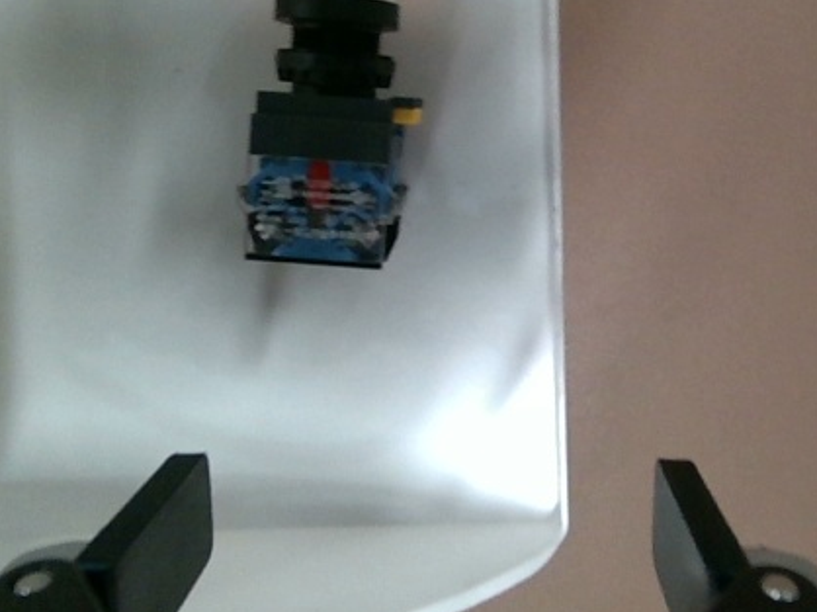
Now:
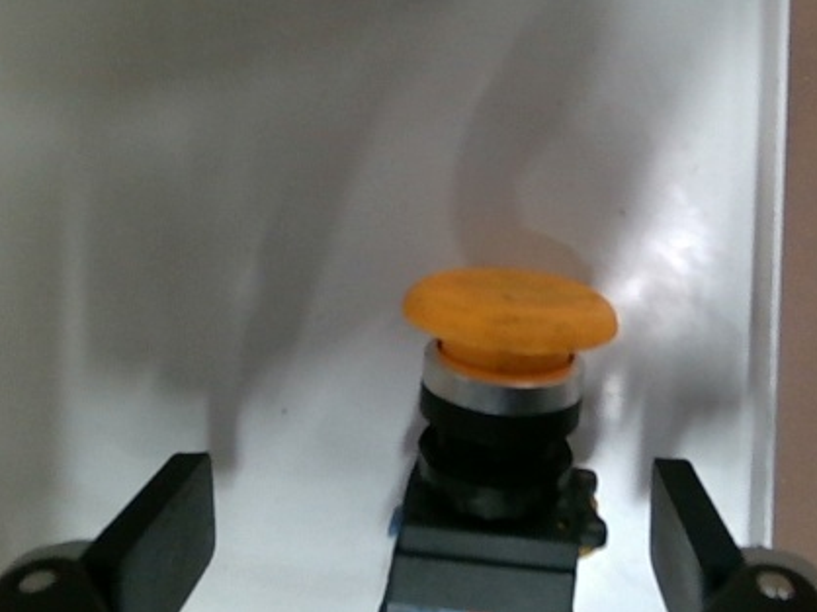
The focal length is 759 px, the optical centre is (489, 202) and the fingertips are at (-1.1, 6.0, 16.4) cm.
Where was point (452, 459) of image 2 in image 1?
[297, 43]
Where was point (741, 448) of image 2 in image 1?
[535, 78]
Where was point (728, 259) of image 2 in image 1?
out of view
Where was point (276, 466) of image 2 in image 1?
[173, 108]
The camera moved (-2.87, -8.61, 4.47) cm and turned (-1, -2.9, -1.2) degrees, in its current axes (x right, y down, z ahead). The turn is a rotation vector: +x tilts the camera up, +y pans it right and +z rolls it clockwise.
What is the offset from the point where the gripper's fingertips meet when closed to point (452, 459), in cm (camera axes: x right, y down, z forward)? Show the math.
In image 1: (297, 43)
Lens distortion: small
Without the rotation = (297, 43) rotated by (1, 2.9, 1.2) degrees = (340, 27)
Shift in y = 27 - 459 = -432 px
Pixels from centre = 27 - 202 = -175 px
Depth = (focal length × move down - pixels from centre × move ahead) / shift = (759 × (-8.61) - (-175) × 4.47) / (-432) = (-6534.99 - (-782.25)) / (-432) = -5752.74 / (-432) = 13.3 cm
Right of the camera = (x - centre x) × depth / focal length = (452 - 489) × 13.3 / 759 = -0.6 cm
Down from the camera = (y - centre y) × depth / focal length = (459 - 202) × 13.3 / 759 = 4.5 cm
Offset = (right, down, depth) - fingertips = (-0.6, 4.5, 13.3) - (-1.1, 6.0, 16.4) = (0.5, -1.5, -3.1) cm
Between the fingers? maybe
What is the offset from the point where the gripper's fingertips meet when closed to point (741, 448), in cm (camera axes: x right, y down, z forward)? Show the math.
In image 1: (535, 78)
Lens distortion: small
Without the rotation = (535, 78) rotated by (1, 2.9, 1.2) degrees = (577, 65)
Shift in y = 65 - 448 = -383 px
Pixels from centre = 65 - 202 = -137 px
Depth = (focal length × move down - pixels from centre × move ahead) / shift = (759 × (-8.61) - (-137) × 4.47) / (-383) = (-6534.99 - (-612.39)) / (-383) = -5922.6 / (-383) = 15.5 cm
Right of the camera = (x - centre x) × depth / focal length = (741 - 489) × 15.5 / 759 = 5.1 cm
Down from the camera = (y - centre y) × depth / focal length = (448 - 202) × 15.5 / 759 = 5.0 cm
Offset = (right, down, depth) - fingertips = (5.1, 5.0, 15.5) - (-1.1, 6.0, 16.4) = (6.2, -1.0, -0.9) cm
Between the fingers? no
